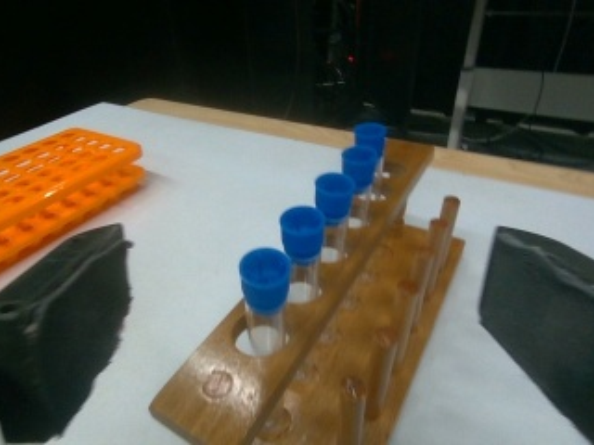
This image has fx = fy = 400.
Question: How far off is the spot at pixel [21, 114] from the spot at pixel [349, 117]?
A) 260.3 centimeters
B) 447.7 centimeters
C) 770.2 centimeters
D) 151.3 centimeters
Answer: D

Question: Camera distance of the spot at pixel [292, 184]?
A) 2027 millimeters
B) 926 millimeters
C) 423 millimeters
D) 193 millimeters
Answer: C

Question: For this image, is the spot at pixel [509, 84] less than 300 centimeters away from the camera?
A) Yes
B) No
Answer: A

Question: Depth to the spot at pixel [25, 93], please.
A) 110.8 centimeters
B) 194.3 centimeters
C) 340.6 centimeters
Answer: A

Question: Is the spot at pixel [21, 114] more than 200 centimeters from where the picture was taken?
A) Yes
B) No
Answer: B

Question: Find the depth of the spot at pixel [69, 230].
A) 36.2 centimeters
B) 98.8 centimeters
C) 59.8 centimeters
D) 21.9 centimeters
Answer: A

